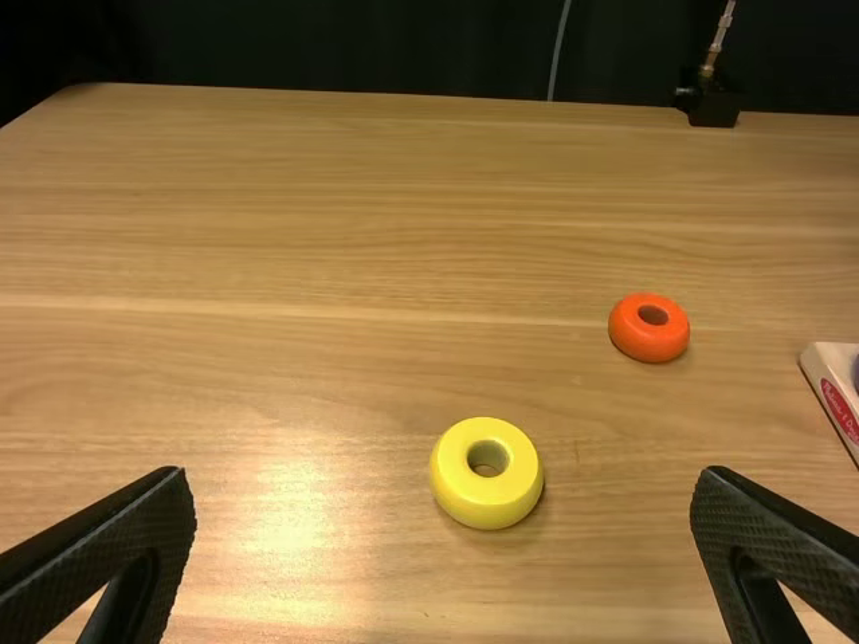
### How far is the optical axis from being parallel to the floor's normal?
Approximately 47 deg.

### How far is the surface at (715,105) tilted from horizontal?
Approximately 86 deg.

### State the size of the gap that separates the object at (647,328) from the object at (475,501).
Approximately 93 mm.

